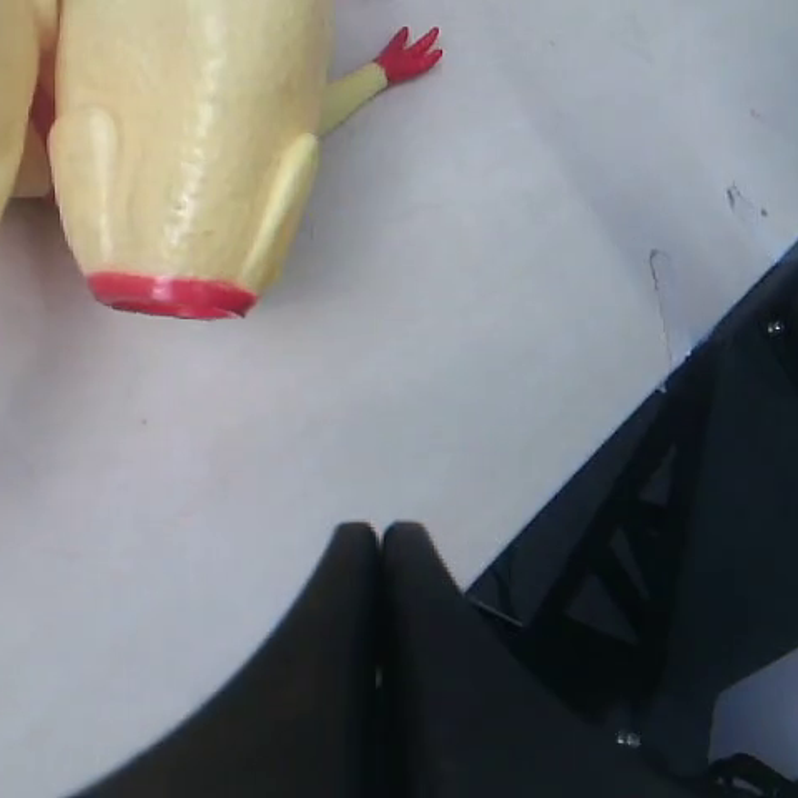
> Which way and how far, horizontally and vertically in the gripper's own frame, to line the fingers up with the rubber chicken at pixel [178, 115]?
left by 0.056m / up by 0.056m
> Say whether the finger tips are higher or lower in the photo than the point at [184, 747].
higher
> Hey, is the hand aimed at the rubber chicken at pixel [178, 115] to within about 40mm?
no
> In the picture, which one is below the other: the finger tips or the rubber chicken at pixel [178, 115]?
the finger tips
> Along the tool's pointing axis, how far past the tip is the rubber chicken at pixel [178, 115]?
about 0.139m
